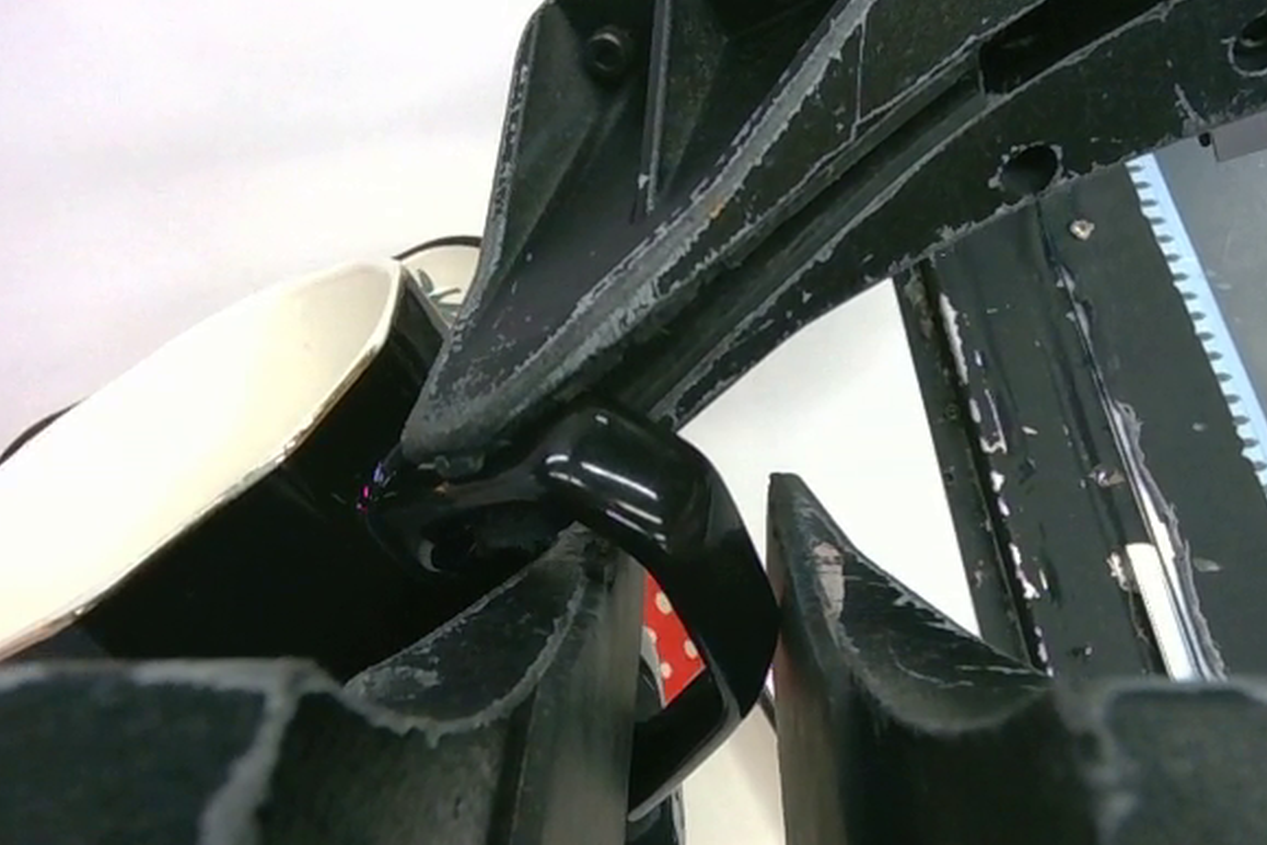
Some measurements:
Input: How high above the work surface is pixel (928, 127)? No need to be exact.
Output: about 30 centimetres
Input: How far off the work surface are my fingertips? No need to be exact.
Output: about 25 centimetres
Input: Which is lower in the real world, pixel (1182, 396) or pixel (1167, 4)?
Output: pixel (1182, 396)
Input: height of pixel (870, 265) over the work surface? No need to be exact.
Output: about 29 centimetres
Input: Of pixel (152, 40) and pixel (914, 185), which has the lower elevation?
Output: pixel (152, 40)
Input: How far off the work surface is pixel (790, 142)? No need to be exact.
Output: about 31 centimetres
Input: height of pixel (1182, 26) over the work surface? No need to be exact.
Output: about 30 centimetres
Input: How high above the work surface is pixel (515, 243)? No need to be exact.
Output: about 29 centimetres
